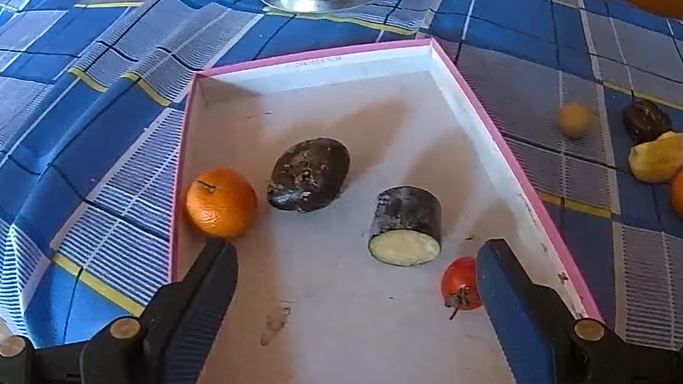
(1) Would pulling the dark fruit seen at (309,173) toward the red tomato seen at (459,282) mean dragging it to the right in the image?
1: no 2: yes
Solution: 2
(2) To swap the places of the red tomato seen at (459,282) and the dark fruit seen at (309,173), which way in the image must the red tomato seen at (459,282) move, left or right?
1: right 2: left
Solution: 2
